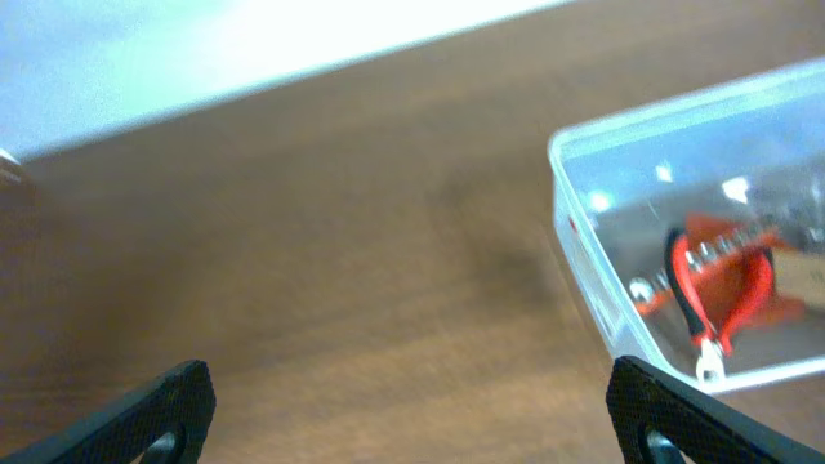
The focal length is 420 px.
Relative to my gripper, is the container at (714, 152) on the left or the right?
Answer: right
What distance separates the container at (714, 152) from the camera? (in m) Leave out the unit.
Answer: 0.340
